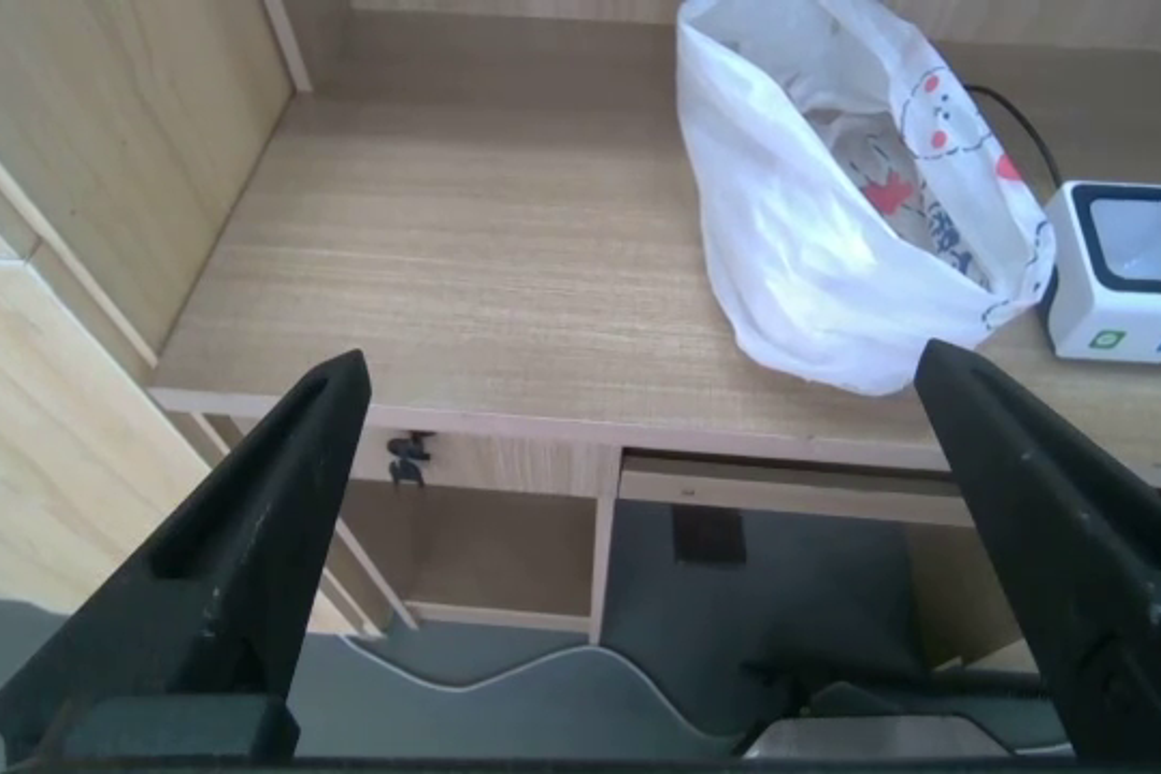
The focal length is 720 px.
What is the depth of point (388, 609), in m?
1.03
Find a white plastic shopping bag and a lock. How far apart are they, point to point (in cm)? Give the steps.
White plastic shopping bag: pixel (833, 218), depth ≈ 39.8 cm
Lock: pixel (403, 459), depth ≈ 50.8 cm
Difference in the image plane ≈ 30.0 cm
Depth difference = 50.8 - 39.8 = 11.0 cm
Total distance = √(difference in the image plane² + depth difference²) = √(30.0² + 11.0²) = 32.0 cm
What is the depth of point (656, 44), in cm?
69.4
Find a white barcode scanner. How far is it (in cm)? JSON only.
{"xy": [1144, 271], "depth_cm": 45.6}
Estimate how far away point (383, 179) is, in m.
0.58
